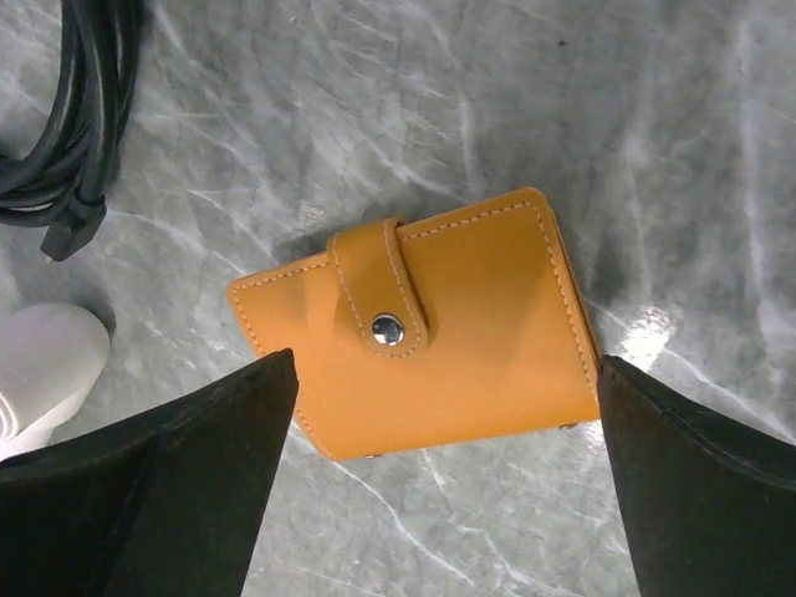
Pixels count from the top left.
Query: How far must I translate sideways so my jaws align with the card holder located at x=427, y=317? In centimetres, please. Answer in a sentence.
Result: The sideways correction needed to align the end effector with the card holder is 0.5 cm to the left.
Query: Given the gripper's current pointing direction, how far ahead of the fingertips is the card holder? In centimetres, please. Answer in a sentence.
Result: Moving straight along its axis, the tool tip reaches the level of the card holder after 1.4 cm.
